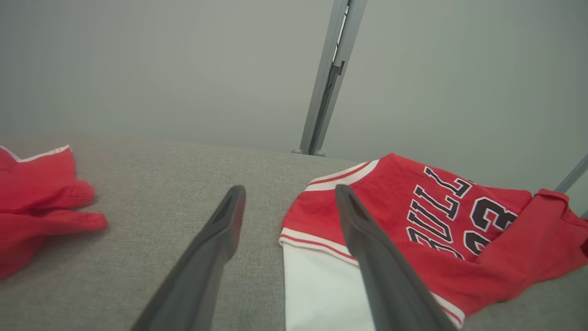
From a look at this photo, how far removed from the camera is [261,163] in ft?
1.110

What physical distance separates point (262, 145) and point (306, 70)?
0.239 metres

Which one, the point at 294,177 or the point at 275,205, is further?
the point at 294,177

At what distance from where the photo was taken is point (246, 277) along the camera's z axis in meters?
0.176

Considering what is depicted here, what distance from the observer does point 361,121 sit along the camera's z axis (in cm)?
66.6

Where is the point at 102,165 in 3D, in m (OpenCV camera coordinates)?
(-0.230, -0.011, 0.264)

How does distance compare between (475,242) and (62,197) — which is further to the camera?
(475,242)

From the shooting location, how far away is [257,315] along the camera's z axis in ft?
0.508

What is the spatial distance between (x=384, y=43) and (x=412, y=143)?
0.313 metres

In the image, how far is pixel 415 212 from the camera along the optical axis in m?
0.259

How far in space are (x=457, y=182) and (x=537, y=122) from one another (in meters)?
0.713

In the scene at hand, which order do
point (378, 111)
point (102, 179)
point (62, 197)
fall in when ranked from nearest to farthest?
point (62, 197) < point (102, 179) < point (378, 111)

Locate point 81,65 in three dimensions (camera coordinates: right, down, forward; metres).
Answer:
(-0.509, -0.262, 0.513)

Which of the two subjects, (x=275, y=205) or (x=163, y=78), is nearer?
(x=275, y=205)

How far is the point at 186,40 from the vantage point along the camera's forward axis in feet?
1.670

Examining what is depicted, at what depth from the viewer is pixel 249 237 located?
20.8 cm

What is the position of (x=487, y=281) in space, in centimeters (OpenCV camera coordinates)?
(16.5, 9.1, 18.6)

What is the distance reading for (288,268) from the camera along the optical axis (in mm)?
186

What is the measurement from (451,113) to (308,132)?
427mm

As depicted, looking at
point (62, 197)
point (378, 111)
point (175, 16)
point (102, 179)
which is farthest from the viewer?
point (378, 111)

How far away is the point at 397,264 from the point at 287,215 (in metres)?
0.174

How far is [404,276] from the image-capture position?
0.061 metres

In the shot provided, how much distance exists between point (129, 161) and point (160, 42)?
379mm
